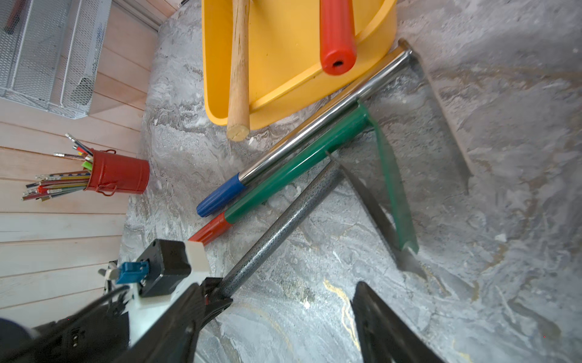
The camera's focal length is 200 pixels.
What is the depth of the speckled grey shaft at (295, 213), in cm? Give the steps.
Actual size ~ 21.2 cm
Opposite edges: (217, 299), (339, 167)
Size in pixels = sqrt((339 - 217)**2 + (299 - 167)**2) = 180 px
Distance = focal length * actual size / size in pixels = 200 * 21.2 / 180 = 23.6 cm
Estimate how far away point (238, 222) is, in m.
0.327
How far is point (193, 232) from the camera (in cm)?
39.4
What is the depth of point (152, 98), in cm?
61.6
